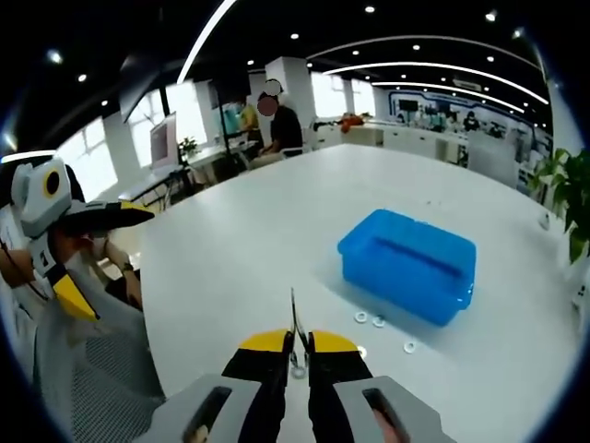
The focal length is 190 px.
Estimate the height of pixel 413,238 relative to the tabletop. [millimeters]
25 millimetres
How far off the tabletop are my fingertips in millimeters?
72 millimetres
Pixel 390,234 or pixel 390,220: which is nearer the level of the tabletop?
pixel 390,234
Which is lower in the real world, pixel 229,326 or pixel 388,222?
pixel 229,326
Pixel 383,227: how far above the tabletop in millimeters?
28 millimetres
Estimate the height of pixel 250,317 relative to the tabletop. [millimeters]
0 millimetres
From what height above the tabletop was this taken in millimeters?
193 millimetres
